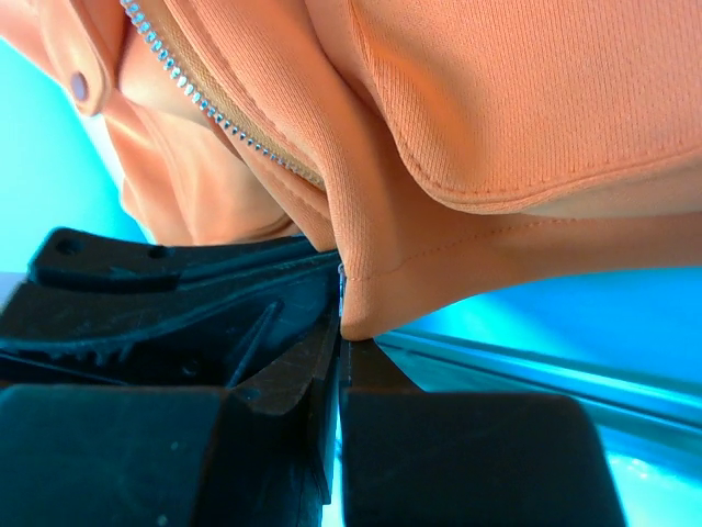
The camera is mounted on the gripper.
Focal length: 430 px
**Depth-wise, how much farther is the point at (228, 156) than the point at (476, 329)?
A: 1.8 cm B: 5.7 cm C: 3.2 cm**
B: 5.7 cm

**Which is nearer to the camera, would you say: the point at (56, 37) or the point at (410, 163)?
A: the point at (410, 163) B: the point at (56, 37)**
A: the point at (410, 163)

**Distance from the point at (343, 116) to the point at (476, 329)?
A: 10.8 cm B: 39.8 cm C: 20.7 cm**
A: 10.8 cm

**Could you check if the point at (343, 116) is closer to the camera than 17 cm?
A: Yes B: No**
A: Yes

